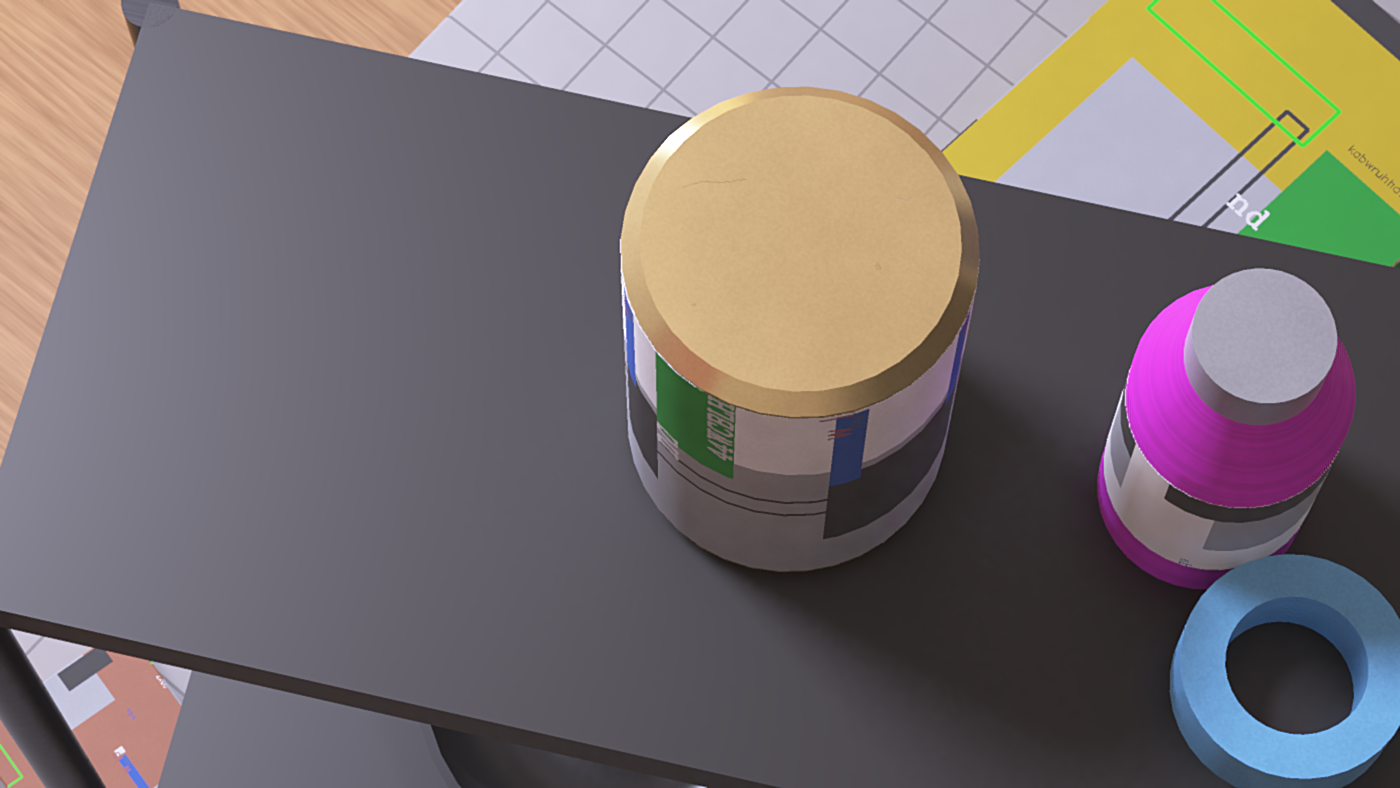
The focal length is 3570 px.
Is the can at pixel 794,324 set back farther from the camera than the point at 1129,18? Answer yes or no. No
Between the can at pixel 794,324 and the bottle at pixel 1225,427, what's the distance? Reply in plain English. Around 9.6 centimeters, point to point.
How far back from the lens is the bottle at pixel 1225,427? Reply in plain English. Depth: 74.8 centimeters.
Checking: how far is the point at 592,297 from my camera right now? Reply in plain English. 84.6 centimeters or so.
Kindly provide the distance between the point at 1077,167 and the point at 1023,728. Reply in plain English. About 67.7 centimeters, straight-line.
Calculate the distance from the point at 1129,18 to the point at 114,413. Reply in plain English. Looks like 73.9 centimeters.
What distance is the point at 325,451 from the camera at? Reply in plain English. It's roughly 83.3 centimeters from the lens.
